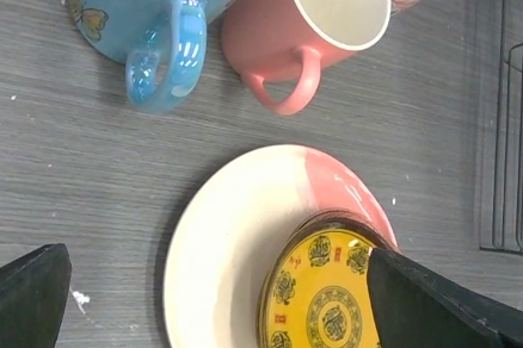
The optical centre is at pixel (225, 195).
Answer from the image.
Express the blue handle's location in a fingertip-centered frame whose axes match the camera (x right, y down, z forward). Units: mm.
[-22, -95, 103]

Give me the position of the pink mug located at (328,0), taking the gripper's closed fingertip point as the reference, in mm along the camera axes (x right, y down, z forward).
[73, -150, 198]

